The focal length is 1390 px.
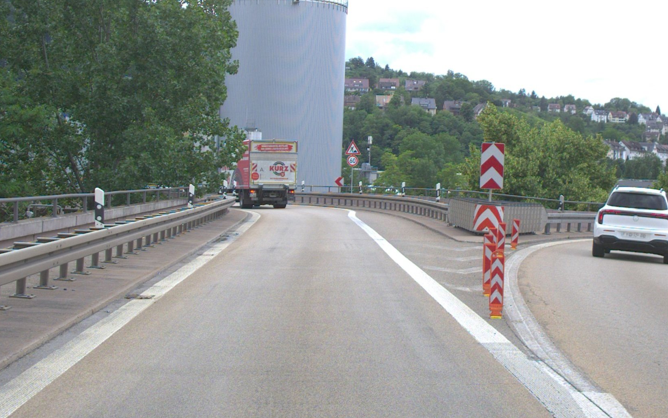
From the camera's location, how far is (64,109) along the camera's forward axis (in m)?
43.6

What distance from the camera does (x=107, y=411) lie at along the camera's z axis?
8928 mm

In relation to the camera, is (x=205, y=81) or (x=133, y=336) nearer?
(x=133, y=336)

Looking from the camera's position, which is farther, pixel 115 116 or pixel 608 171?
pixel 608 171

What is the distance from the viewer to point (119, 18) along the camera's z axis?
49.3 metres

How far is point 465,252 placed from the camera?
29.7 m

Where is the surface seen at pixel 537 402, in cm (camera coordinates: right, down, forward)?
(141, 132, 959)

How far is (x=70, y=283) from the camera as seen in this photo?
1758 cm

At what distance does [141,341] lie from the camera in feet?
41.7

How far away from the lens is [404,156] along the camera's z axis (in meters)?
74.0

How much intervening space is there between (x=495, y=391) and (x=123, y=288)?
8.57 meters

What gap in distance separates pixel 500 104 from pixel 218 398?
55.6m

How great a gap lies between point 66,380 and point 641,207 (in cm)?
2193

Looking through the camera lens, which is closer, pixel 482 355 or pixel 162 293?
pixel 482 355

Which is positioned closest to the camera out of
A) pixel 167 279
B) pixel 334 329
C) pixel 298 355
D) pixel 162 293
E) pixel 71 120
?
pixel 298 355

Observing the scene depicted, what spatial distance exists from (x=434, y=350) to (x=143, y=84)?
110 feet

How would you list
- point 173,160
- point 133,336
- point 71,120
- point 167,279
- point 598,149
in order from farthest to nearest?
1. point 598,149
2. point 71,120
3. point 173,160
4. point 167,279
5. point 133,336

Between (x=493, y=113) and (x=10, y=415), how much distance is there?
56.6 meters

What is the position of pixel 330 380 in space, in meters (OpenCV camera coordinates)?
(-0.02, 1.29, 10.53)

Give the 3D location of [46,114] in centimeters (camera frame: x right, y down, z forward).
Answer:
(-897, -293, 4319)

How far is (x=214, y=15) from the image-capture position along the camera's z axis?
44.7 m

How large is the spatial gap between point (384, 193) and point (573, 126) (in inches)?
524

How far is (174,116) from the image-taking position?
48.9 m
